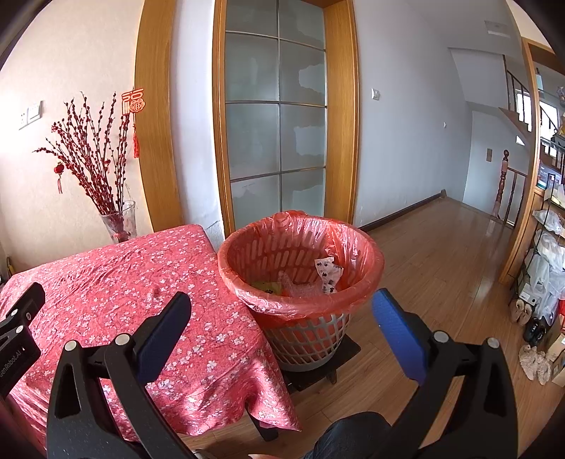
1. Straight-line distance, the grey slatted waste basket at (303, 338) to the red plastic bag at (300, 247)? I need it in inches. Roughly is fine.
~9in
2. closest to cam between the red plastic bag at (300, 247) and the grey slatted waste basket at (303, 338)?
the grey slatted waste basket
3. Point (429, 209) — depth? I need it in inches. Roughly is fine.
~97in
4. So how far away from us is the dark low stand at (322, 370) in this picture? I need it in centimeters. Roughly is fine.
~41cm
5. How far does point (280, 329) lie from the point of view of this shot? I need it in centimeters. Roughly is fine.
~32cm
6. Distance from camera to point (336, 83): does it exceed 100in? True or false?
false
